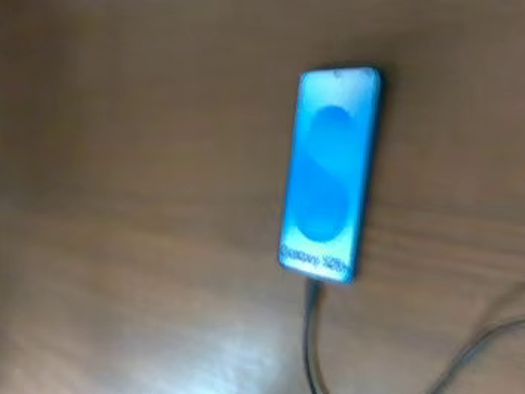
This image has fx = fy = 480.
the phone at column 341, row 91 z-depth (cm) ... 36.2
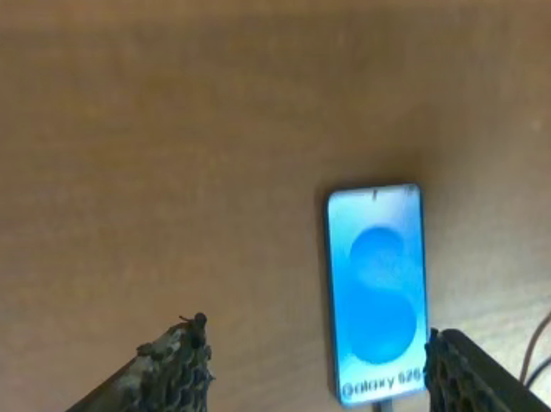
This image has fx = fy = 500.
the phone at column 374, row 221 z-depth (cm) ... 36.0
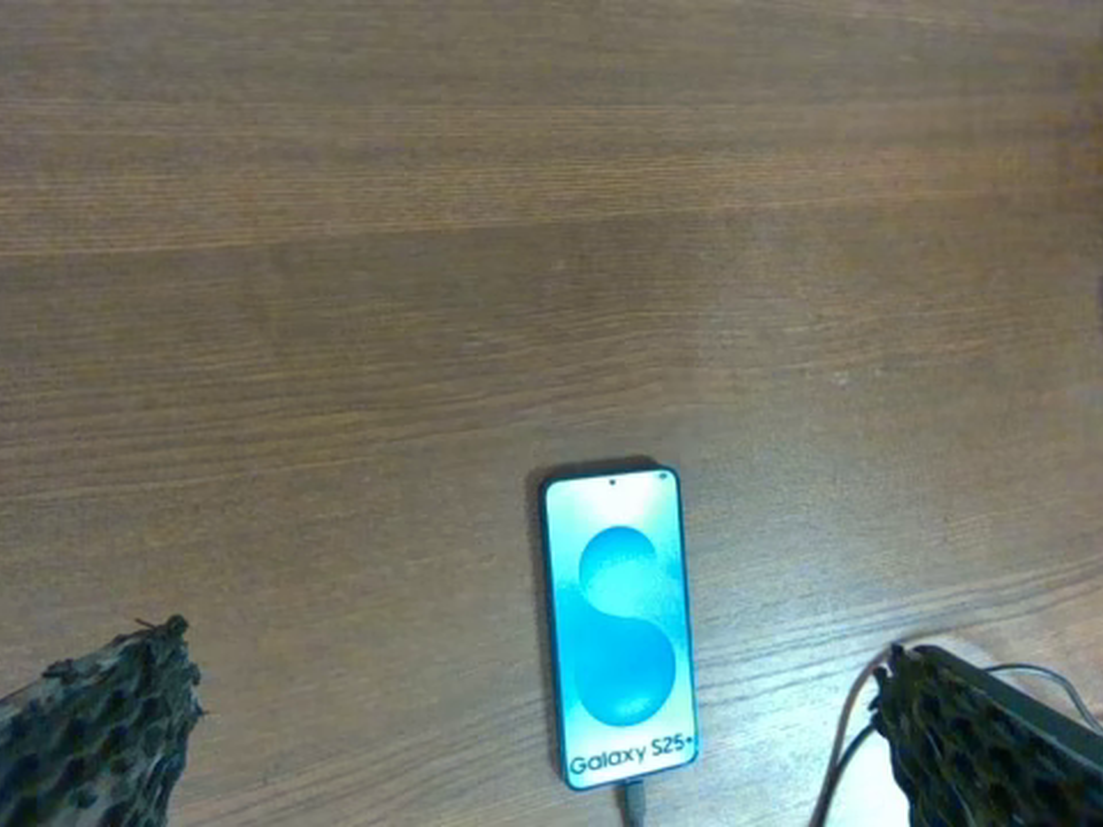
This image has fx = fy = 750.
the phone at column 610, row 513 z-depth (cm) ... 37.8
